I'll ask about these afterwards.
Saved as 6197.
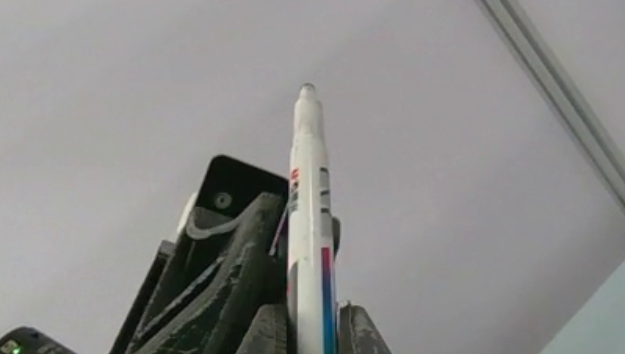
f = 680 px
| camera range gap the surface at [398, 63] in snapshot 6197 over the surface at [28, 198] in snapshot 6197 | 14.6 centimetres |
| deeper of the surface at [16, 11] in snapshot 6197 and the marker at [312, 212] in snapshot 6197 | The surface at [16, 11] in snapshot 6197 |
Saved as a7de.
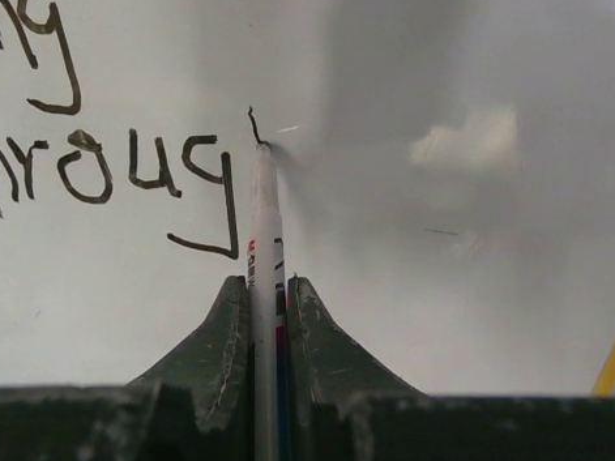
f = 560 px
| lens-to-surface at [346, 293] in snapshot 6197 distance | 82.1 centimetres |
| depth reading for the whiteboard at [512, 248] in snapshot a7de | 18.4 centimetres |
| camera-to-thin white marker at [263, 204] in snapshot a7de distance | 15.6 centimetres |
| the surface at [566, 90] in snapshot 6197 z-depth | 91.7 centimetres |
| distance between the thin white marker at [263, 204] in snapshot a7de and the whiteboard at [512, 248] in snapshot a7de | 8.4 centimetres |
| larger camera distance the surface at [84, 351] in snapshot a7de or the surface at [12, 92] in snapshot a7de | The surface at [84, 351] in snapshot a7de |
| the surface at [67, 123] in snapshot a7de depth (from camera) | 18.7 centimetres |
